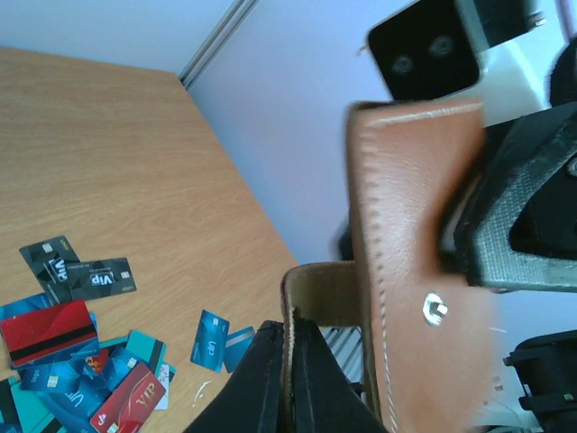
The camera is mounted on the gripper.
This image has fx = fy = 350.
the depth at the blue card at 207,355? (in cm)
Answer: 52.6 cm
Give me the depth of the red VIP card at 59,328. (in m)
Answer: 0.405 m
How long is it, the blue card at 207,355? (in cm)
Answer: 7.9 cm
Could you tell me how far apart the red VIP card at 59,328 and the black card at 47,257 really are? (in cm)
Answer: 9.3 cm
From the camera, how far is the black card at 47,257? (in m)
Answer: 0.439 m
